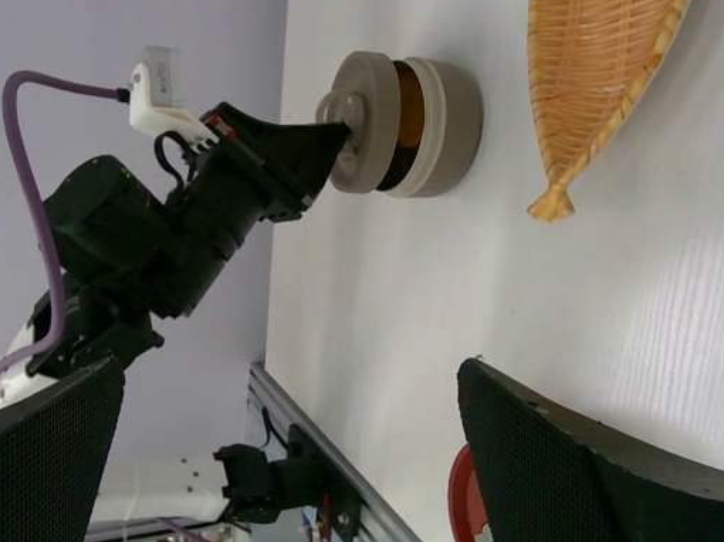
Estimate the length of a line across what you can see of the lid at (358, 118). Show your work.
Physical size: about 11.2 cm
Opposite edges: (358, 51), (358, 192)
Size in pixels = 192 - 51 = 141 px
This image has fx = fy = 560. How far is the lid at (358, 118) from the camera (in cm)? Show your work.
Depth = focal length * physical size / size in pixels = 560 * 11.2 / 141 = 44.5 cm
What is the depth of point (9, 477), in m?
0.090
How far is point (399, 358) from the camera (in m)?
0.558
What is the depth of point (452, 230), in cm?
47.8
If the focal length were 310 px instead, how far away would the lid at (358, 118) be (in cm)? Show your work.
Depth = focal length * physical size / size in pixels = 310 * 11.2 / 141 = 24.6 cm
